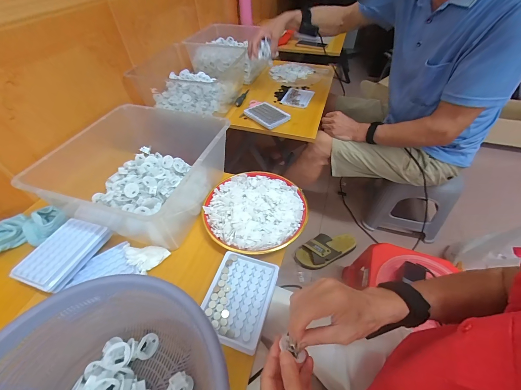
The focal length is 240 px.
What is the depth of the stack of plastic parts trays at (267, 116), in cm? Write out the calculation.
Endpoints: (243, 111), (290, 118)
Physical span ≈ 15.9 cm
Span in pixels = √((290 − 243)² + (118 − 111)²) = 48 px
Distance from the camera = focal length × physical span / span in pixels = 240 × 15.9 / 48 = 79.5 cm
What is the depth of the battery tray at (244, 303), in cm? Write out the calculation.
Endpoints: (250, 257), (223, 344)
Physical span ≈ 14.6 cm
Span in pixels = √((250 − 223)² + (344 − 257)²) = 91 px
Distance from the camera = focal length × physical span / span in pixels = 240 × 14.6 / 91 = 38.5 cm
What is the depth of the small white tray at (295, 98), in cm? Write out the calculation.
Endpoints: (280, 101), (314, 91)
Physical span ≈ 13.4 cm
Span in pixels = √((314 − 280)² + (101 − 91)²) = 35 px
Distance from the camera = focal length × physical span / span in pixels = 240 × 13.4 / 35 = 91.9 cm
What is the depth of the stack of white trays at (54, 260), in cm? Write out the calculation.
Endpoints: (28, 285), (98, 224)
Physical span ≈ 17.0 cm
Span in pixels = √((98 − 28)² + (285 − 224)²) = 93 px
Distance from the camera = focal length × physical span / span in pixels = 240 × 17.0 / 93 = 43.9 cm
